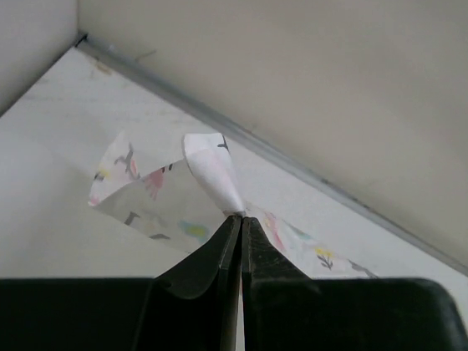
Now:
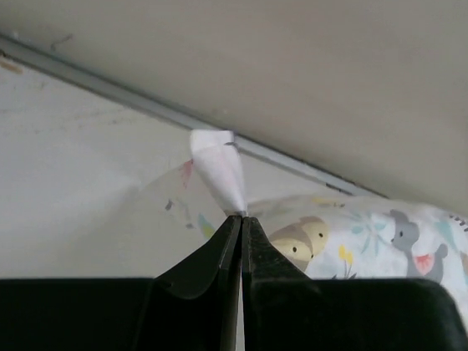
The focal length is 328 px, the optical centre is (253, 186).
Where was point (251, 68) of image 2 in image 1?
[293, 87]
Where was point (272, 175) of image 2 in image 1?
[297, 186]
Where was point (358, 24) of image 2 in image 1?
[383, 57]
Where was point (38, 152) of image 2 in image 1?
[115, 134]
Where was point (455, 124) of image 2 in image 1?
[459, 150]
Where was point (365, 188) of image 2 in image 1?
[378, 212]
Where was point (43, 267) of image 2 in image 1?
[107, 223]
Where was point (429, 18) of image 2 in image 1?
[437, 56]
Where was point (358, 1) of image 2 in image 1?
[384, 38]
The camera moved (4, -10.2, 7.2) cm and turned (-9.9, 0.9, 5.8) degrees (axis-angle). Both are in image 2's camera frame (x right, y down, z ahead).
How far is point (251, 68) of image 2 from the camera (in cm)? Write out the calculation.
Same point in image 1: (293, 87)
Lens distortion: small
Without the rotation = (293, 87) rotated by (9.9, -0.9, -5.8) degrees = (277, 18)
Disparity in y = 18 - 68 = -50 px
Pixels from centre = 18 - 186 = -168 px
Depth = (focal length · move down - pixels from centre · move ahead) / disparity = (328 · (-10.2) - (-168) · 7.2) / (-50) = (-3345.6 - (-1209.6)) / (-50) = -2136 / (-50) = 42.7 cm
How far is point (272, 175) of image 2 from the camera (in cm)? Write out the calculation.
Same point in image 1: (297, 186)
Lens distortion: small
Without the rotation = (297, 186) rotated by (9.9, -0.9, -5.8) degrees = (289, 125)
Disparity in y = 125 - 175 = -50 px
Pixels from centre = 125 - 186 = -61 px
Depth = (focal length · move down - pixels from centre · move ahead) / disparity = (328 · (-10.2) - (-61) · 7.2) / (-50) = (-3345.6 - (-439.2)) / (-50) = -2906.4 / (-50) = 58.1 cm
